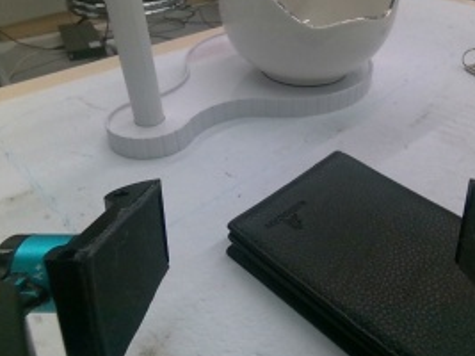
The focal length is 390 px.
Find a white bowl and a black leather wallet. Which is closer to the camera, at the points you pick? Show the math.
White bowl: at (306, 31), depth ≈ 25.4 cm
Black leather wallet: at (344, 241), depth ≈ 18.3 cm
Compare the depths: 18.3 < 25.4
Answer: black leather wallet
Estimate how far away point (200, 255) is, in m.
0.195
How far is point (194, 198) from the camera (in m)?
0.227
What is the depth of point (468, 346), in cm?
14.6
